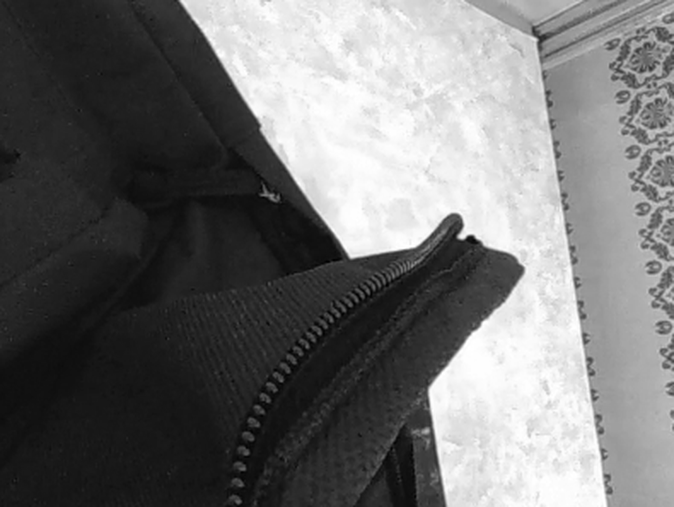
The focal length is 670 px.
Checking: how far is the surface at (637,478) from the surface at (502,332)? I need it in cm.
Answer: 26 centimetres
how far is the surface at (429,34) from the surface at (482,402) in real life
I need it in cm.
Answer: 30 centimetres
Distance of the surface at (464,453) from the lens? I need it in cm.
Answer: 49 centimetres
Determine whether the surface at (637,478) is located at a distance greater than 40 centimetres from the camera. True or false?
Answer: True
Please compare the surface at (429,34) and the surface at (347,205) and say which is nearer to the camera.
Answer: The surface at (347,205)
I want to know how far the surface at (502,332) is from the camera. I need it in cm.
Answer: 56 centimetres
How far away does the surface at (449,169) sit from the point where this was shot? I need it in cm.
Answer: 56 centimetres
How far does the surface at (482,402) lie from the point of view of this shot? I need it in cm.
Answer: 52 centimetres
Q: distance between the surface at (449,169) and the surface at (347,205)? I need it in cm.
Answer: 13 centimetres
